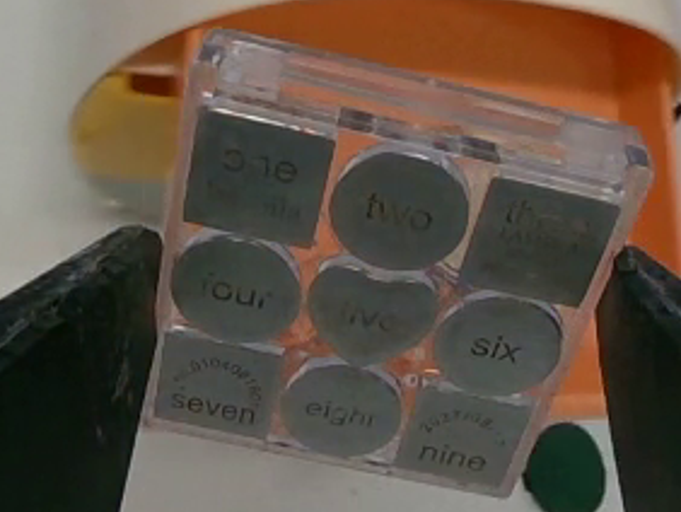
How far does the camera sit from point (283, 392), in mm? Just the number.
155
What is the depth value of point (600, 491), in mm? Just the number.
538
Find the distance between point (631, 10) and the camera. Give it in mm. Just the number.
292
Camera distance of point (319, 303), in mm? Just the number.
144
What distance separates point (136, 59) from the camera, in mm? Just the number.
292
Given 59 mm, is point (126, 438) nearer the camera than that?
no
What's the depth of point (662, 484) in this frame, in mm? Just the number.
109
